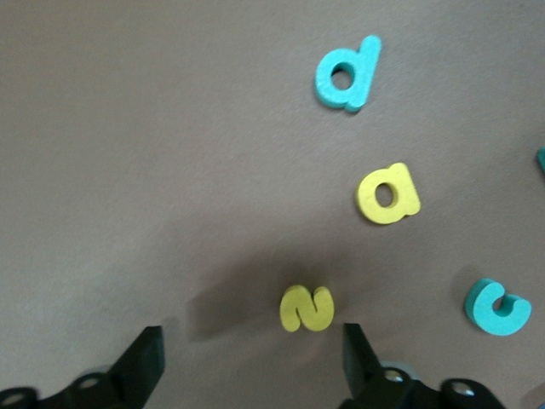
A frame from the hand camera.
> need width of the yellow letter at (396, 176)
~2.6 cm
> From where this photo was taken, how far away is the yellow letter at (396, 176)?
~14.7 cm
